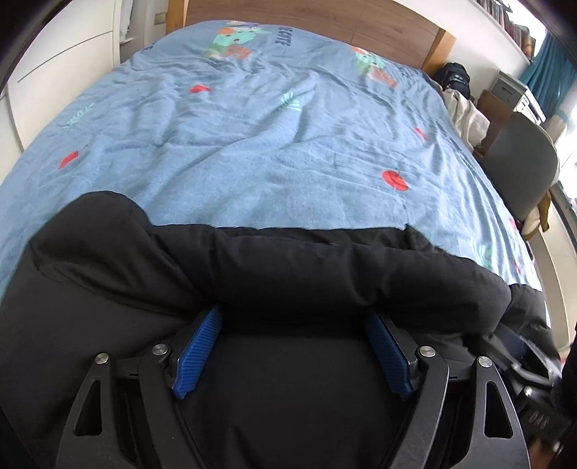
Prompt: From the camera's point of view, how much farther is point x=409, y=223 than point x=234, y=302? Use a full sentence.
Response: Point x=409, y=223 is farther from the camera than point x=234, y=302 by 0.148 m.

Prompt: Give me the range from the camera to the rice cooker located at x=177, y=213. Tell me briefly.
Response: I can't find the rice cooker in this picture.

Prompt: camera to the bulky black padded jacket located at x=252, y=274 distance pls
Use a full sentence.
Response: Seen from the camera, the bulky black padded jacket located at x=252, y=274 lies at a depth of 0.104 m.

